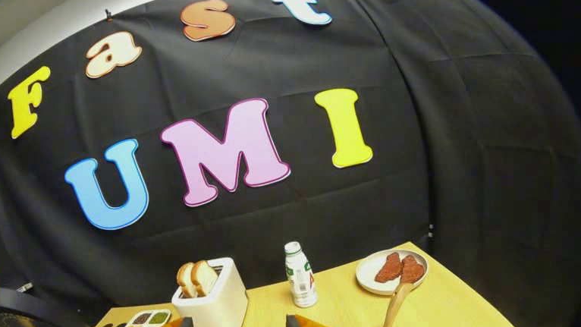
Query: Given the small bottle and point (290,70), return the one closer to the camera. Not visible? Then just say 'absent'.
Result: The nearer one is the small bottle.
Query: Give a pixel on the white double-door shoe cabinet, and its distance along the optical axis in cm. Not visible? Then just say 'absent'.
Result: absent
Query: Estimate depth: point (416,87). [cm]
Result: Around 84.5 centimetres.
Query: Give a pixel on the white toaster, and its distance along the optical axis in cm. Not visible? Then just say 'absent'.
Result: (213,305), 41.6 centimetres
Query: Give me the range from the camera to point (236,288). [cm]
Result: It's roughly 54.8 centimetres from the lens.
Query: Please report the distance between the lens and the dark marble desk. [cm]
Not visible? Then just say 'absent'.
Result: absent
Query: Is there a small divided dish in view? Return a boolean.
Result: true
